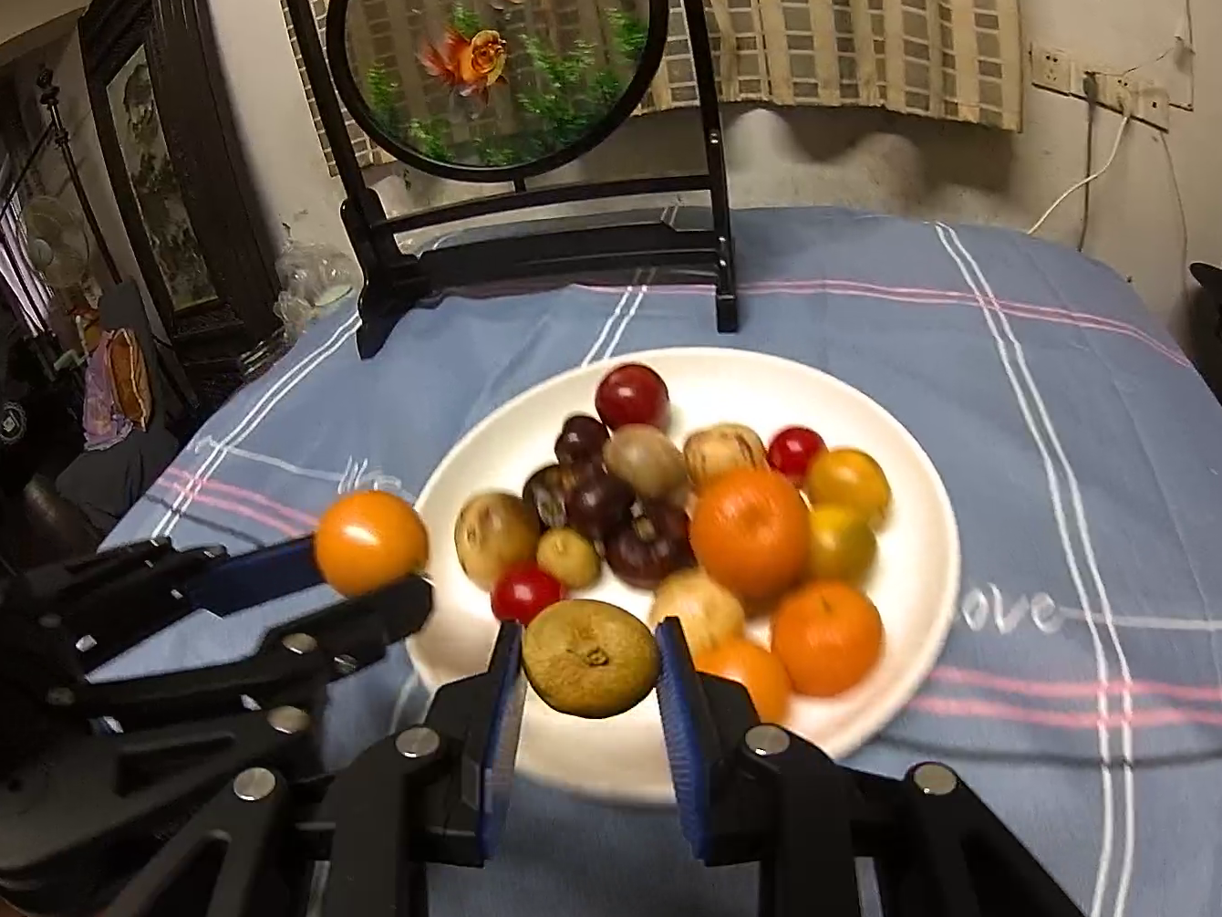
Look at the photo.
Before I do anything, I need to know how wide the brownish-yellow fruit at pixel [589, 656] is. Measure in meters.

0.027 meters

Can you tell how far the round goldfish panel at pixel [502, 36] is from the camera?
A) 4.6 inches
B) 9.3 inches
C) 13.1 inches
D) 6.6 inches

C

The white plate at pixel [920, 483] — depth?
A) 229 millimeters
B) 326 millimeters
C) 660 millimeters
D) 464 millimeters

A

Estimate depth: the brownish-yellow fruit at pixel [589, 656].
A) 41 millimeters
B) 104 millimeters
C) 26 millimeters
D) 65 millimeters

B

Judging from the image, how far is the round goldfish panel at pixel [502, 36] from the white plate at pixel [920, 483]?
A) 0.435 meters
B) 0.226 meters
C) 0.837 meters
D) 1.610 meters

A

